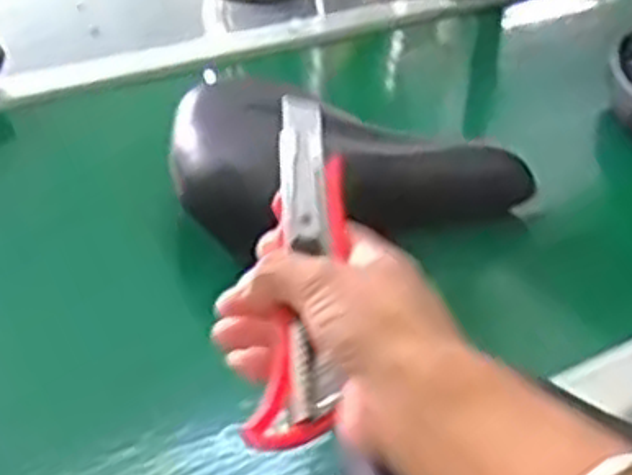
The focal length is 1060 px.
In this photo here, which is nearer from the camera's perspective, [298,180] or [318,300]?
[318,300]

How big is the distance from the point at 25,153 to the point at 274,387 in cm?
54.2

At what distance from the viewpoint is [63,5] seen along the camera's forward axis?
108.6 cm

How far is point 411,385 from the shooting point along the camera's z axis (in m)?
0.357

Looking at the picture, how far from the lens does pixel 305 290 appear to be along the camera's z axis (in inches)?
15.88

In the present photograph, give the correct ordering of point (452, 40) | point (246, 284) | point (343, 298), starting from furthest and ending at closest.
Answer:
point (452, 40), point (246, 284), point (343, 298)

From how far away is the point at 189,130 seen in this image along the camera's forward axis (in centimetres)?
72.0

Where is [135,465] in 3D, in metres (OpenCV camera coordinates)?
(-0.092, 0.116, 0.538)

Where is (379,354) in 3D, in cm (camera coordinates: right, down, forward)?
(2.2, 4.1, 36.8)

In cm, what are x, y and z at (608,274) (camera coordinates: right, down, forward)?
(30.0, 3.8, 109.3)

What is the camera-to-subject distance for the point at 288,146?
484 millimetres

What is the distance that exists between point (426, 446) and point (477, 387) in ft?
0.085

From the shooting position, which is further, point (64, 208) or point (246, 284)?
point (64, 208)

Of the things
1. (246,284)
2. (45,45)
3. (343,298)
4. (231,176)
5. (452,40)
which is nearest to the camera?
(343,298)

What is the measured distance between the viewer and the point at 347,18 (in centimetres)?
121.2

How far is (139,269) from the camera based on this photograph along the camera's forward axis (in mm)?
762

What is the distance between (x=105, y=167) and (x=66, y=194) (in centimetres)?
4.2

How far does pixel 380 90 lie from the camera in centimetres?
128.5

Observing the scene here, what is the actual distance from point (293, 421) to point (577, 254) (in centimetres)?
75.3

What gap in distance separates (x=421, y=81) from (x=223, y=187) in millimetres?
631

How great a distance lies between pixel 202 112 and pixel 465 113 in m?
0.585

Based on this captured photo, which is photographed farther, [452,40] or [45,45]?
[452,40]

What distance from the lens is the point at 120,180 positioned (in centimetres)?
86.3
